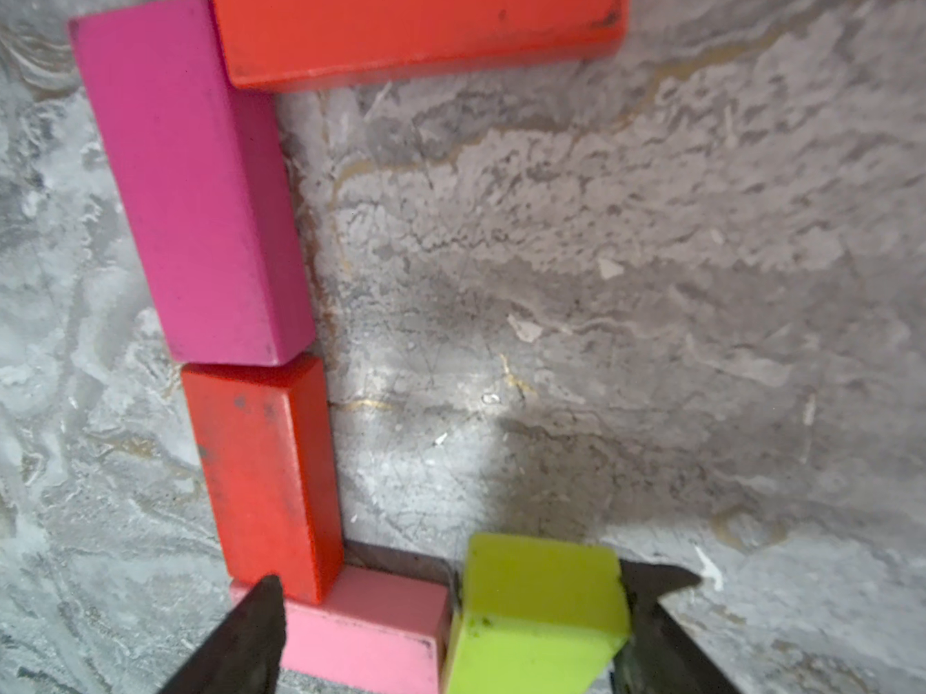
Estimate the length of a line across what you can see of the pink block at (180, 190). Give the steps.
Physical size ≈ 3.0 cm
Edge pixels: (125, 208), (282, 158)
Size in pixels = √((282 - 125)² + (208 - 158)²) = 165 px
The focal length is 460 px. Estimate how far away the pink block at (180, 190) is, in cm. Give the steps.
Depth = focal length · physical size / size in pixels = 460 · 3.0 / 165 = 8.4 cm
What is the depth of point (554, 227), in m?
0.09
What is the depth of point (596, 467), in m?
0.10
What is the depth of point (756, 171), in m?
0.07
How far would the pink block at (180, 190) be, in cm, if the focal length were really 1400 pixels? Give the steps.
Depth = focal length · physical size / size in pixels = 1400 · 3.0 / 165 = 25.5 cm
